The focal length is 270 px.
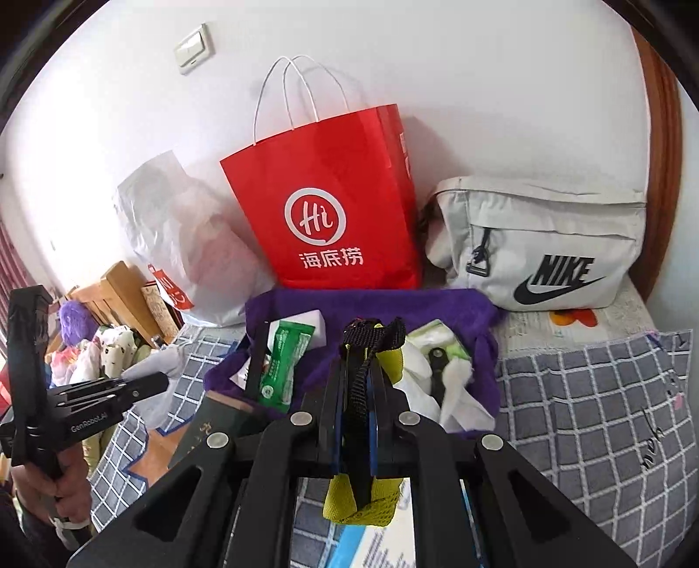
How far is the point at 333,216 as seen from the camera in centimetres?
32.7

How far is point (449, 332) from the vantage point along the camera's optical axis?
11.94 inches

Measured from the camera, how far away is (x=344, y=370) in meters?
0.11

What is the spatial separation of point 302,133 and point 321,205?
95mm

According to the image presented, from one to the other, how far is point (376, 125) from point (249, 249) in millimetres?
306

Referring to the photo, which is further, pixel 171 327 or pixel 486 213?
pixel 171 327

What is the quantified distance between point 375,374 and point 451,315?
9.90 inches

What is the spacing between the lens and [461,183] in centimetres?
27.8

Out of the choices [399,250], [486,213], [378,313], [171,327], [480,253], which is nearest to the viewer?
[486,213]

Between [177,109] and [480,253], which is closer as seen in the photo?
[480,253]

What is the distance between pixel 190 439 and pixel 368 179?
0.36m

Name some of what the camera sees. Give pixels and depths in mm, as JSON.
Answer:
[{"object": "light grey fabric waist bag", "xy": [537, 244], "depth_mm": 262}]

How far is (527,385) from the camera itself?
0.805 ft

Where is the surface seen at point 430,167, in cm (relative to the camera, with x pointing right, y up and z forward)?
(11.4, 19.8, 36.6)

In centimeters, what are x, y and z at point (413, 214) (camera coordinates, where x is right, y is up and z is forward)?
(8.0, 11.5, 35.4)

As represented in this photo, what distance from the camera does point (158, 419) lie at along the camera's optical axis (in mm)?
185

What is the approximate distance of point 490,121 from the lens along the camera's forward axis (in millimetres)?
293

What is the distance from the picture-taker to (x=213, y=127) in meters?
0.38
